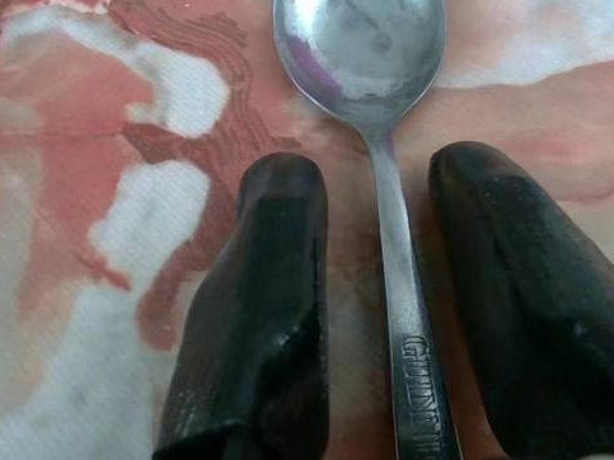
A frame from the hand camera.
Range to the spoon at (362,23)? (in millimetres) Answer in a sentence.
Relative to the camera, the spoon at (362,23) sits at a depth of 117 millimetres.

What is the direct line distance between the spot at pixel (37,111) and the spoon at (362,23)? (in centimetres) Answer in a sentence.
The vector from the spot at pixel (37,111) to the spoon at (362,23) has a length of 8.2 centimetres.

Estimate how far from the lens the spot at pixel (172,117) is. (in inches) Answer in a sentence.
The estimated depth of the spot at pixel (172,117) from the camera is 4.8 inches.

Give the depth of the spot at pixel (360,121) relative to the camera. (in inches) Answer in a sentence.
The distance between the lens and the spot at pixel (360,121) is 4.4 inches.

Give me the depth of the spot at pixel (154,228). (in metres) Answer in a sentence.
The range from the camera to the spot at pixel (154,228) is 0.106 metres.

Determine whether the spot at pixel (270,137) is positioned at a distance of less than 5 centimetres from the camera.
nope

